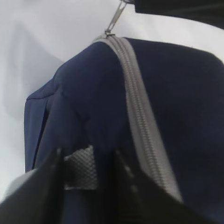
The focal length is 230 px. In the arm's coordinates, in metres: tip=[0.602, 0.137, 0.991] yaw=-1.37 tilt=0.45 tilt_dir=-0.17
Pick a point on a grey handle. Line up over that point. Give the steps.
Grey handle: at (81, 173)
Spot straight below the gripper: (89, 172)
Offset right in the picture ≈ -0.007 m
Offset up in the picture ≈ 0.005 m
Picture right, in the arm's axes = (cos(yaw), sin(yaw)) = (cos(-1.37), sin(-1.37)) = (0.199, -0.980)
Picture up, in the arm's axes = (-sin(yaw), cos(yaw)) = (0.980, 0.199)
Move = offset right * picture right + offset up * picture up = -0.007 * (0.199, -0.980) + 0.005 * (0.980, 0.199) = (0.004, 0.008) m
New position = tip + move = (0.602, 0.137) + (0.004, 0.008) = (0.606, 0.145) m
Distance to move = sqrt(0.004^2 + 0.008^2) = 0.009 m
Lined up to begin with (within 0.02 m)? 0.009 < 0.02, so yes
